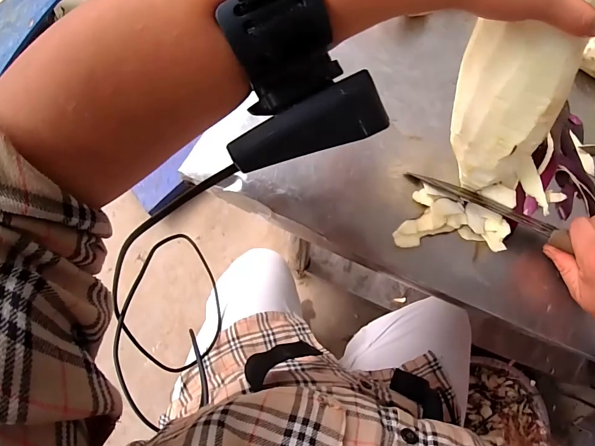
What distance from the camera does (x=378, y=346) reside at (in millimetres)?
574

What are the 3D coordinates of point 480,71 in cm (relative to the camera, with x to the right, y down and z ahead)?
(10.6, -9.6, 19.6)

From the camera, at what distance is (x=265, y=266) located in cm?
62.3

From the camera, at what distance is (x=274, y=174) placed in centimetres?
28.4

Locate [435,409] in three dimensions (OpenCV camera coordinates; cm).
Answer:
(12.4, 18.0, 30.9)

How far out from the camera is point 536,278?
27.2 centimetres

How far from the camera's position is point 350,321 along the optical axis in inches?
39.82

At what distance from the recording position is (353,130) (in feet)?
0.525

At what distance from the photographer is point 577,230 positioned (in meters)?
0.233

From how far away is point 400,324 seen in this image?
59.2 centimetres

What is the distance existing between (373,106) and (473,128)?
108mm

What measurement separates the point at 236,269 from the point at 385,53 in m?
0.428

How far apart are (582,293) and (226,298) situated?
492 mm

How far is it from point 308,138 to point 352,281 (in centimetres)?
71.9

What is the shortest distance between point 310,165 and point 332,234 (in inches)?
2.18

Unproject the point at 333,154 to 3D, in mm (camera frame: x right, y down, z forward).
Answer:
(27, -54, 290)

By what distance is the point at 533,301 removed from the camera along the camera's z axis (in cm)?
26.5
